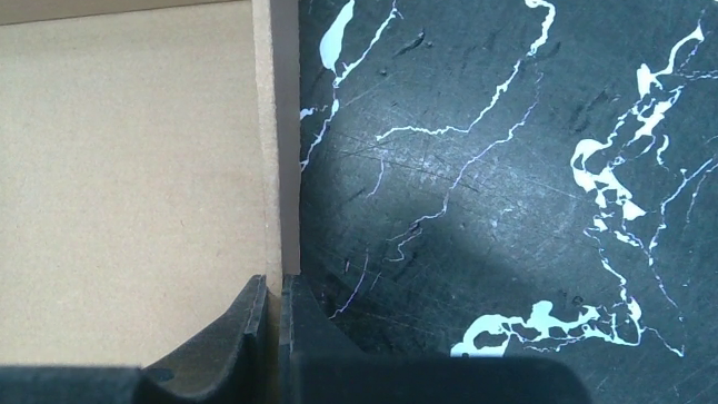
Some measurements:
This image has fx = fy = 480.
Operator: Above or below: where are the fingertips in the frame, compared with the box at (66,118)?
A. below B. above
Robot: A
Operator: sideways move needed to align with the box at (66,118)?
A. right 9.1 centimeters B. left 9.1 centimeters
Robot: B
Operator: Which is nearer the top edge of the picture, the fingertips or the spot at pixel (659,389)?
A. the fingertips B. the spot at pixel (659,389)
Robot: A
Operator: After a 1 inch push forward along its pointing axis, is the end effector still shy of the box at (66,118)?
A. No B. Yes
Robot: B
